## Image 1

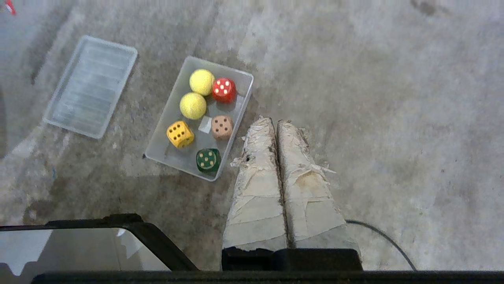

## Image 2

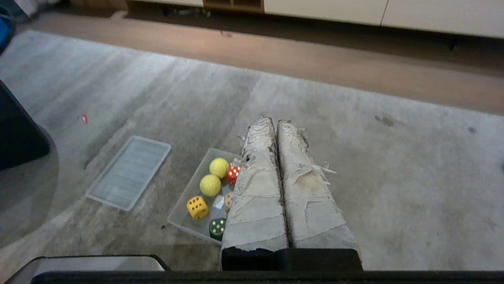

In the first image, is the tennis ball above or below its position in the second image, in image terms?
above
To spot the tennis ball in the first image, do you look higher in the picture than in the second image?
yes
